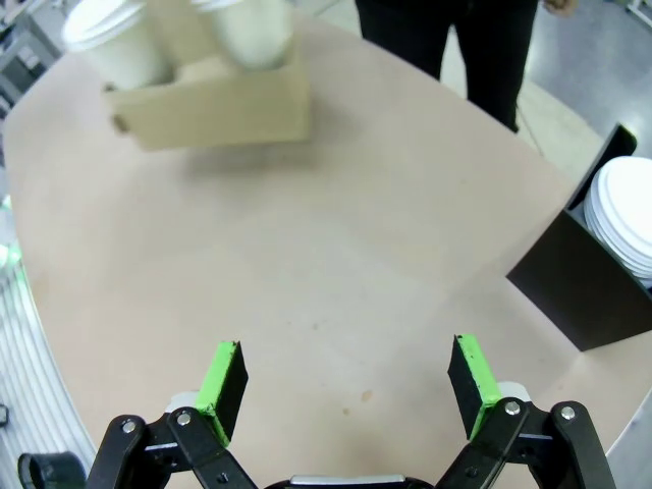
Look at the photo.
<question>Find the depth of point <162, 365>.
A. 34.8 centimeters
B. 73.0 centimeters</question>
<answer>A. 34.8 centimeters</answer>
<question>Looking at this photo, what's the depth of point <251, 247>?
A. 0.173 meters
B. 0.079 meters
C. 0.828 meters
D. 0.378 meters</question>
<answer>D. 0.378 meters</answer>
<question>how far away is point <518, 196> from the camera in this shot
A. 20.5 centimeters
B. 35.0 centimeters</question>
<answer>B. 35.0 centimeters</answer>
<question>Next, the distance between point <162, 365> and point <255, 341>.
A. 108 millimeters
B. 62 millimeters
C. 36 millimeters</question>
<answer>A. 108 millimeters</answer>
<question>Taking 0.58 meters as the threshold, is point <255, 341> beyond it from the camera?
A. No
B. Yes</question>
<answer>A. No</answer>
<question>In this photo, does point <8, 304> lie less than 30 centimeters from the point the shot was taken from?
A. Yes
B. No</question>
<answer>B. No</answer>
